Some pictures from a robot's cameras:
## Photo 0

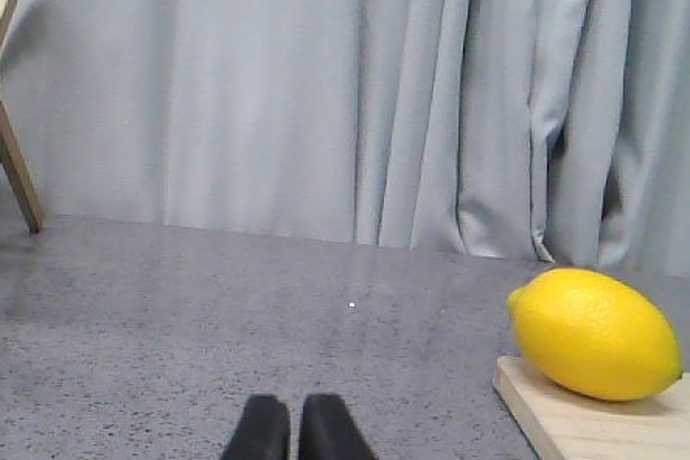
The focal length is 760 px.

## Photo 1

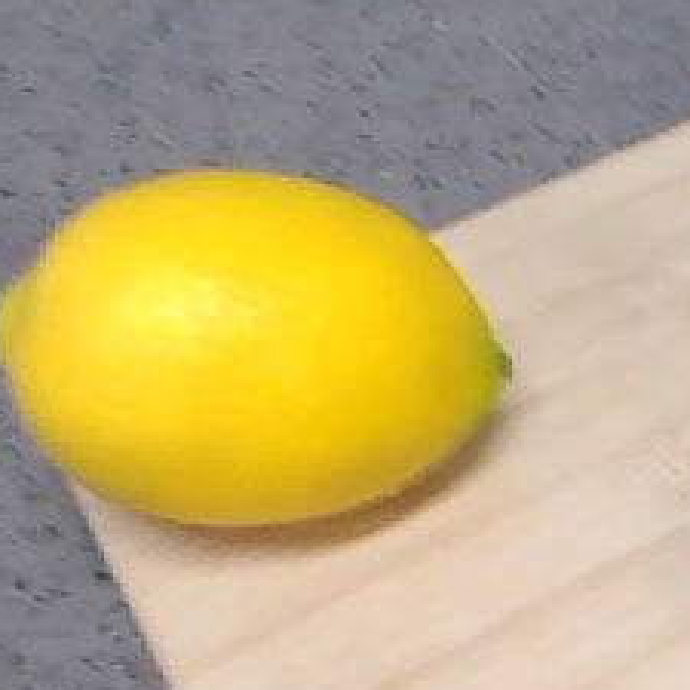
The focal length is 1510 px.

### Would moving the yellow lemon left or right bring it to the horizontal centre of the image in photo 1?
Right.

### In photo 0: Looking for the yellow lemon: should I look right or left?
Right.

